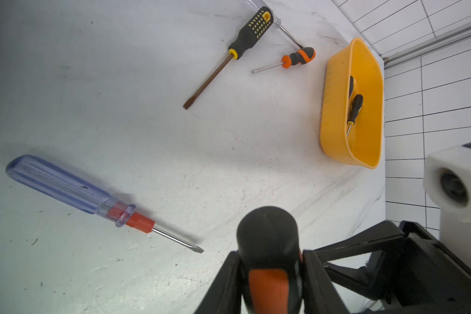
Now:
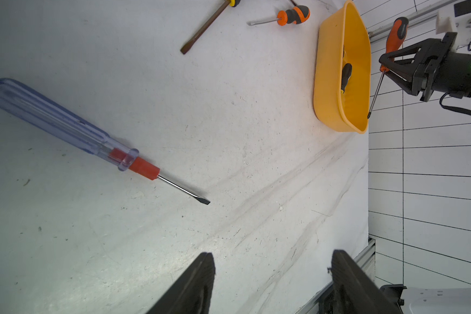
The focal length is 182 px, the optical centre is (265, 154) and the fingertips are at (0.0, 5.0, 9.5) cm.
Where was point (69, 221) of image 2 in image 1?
[68, 275]
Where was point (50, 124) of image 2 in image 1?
[57, 192]
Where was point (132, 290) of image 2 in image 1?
out of view
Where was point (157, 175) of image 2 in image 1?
[151, 228]
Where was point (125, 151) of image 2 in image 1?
[123, 208]
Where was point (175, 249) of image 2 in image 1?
[167, 298]
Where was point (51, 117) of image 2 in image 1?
[60, 184]
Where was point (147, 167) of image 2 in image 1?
[143, 222]
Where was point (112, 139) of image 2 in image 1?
[112, 197]
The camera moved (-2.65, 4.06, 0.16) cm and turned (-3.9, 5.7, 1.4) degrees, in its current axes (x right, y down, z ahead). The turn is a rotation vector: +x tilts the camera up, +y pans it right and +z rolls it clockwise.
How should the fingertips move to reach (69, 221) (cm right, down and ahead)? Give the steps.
Match in image 1: (68, 275)
Lens distortion: small
With the camera's turn undone = (68, 275) rotated by (3.9, -5.7, -1.4) degrees = (38, 276)
Disparity in y = 276 − 221 = 55 px
Pixels from centre = 276 − 154 = 122 px
Depth = (focal length × move down − pixels from centre × move ahead) / disparity = (182 × 4.06 − 122 × 0.16) / 55 = (738.92 − 19.52) / 55 = 719.4 / 55 = 13.1 cm
Right of the camera ≈ -14.2 cm
Down from the camera ≈ 4.5 cm
From the fingertips = (right, down, depth) − fingertips = (-14.2, 4.5, 13.1) − (0.0, 5.0, 9.5) = (-14.2, -0.5, 3.6) cm
Between the fingers? no
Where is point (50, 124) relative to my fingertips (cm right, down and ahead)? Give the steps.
Match in image 1: (57, 192)
Lens distortion: small
With the camera's turn undone = (57, 192) rotated by (3.9, -5.7, -1.4) degrees = (14, 189)
Disparity in y = 189 − 124 = 65 px
Pixels from centre = 189 − 154 = 35 px
Depth = (focal length × move down − pixels from centre × move ahead) / disparity = (182 × 4.06 − 35 × 0.16) / 65 = (738.92 − 5.6) / 65 = 733.32 / 65 = 11.3 cm
Right of the camera ≈ -13.4 cm
Down from the camera ≈ -1.7 cm
From the fingertips = (right, down, depth) − fingertips = (-13.4, -1.7, 11.3) − (0.0, 5.0, 9.5) = (-13.4, -6.7, 1.8) cm
Between the fingers? no
